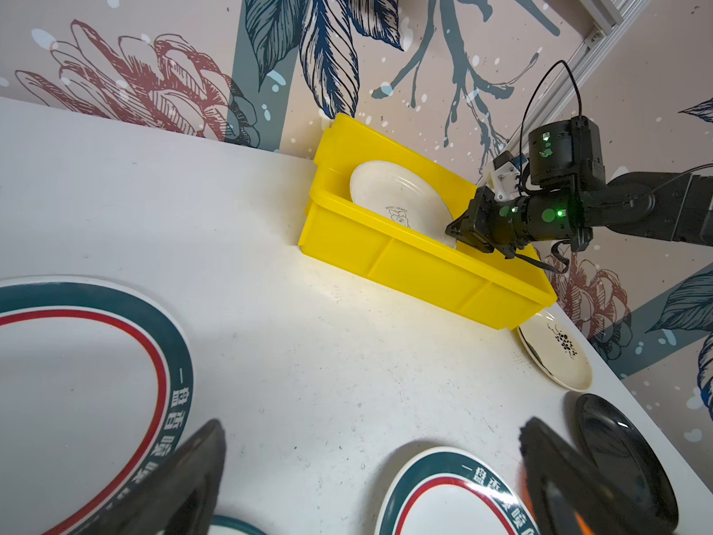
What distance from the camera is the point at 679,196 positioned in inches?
9.88

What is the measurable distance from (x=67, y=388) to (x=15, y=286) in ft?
0.272

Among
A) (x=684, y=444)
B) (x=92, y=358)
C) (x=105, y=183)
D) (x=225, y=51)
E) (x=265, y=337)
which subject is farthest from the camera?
(x=684, y=444)

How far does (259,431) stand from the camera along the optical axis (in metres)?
0.250

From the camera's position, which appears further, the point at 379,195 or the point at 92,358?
the point at 379,195

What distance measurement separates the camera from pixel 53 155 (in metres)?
0.333

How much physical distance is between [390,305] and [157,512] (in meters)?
0.346

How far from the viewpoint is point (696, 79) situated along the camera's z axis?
1.559ft

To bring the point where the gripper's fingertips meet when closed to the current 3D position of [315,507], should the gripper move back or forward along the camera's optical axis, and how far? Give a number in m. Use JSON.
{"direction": "forward", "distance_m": 0.138}

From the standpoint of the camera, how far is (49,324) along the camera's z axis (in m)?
0.233

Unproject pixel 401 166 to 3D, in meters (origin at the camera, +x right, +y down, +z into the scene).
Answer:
(0.081, -0.167, 0.527)

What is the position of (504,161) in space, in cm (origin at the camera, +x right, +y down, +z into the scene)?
(22.6, -15.1, 44.3)

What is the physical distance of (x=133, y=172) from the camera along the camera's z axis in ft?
1.192

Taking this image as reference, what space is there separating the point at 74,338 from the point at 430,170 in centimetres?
50.5

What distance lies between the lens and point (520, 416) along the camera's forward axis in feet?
1.240

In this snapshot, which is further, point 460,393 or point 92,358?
point 460,393

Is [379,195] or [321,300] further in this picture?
[379,195]

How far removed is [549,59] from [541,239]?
1.599ft

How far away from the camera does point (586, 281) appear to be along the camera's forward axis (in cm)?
62.9

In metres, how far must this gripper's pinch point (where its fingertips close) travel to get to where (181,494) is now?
0.050

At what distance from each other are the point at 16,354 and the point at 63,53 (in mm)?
336

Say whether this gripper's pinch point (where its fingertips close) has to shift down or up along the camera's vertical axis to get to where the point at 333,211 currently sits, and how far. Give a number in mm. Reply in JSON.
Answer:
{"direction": "up", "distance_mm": 106}

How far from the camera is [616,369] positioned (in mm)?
592

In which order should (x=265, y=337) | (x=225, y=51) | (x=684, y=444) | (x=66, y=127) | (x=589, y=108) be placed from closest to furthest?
1. (x=265, y=337)
2. (x=66, y=127)
3. (x=225, y=51)
4. (x=684, y=444)
5. (x=589, y=108)

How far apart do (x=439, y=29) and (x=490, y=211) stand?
0.317 m

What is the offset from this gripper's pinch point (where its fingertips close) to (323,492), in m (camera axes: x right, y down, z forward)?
(-0.030, 0.117, 0.147)

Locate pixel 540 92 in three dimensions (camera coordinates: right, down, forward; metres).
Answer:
(0.421, -0.372, 0.656)
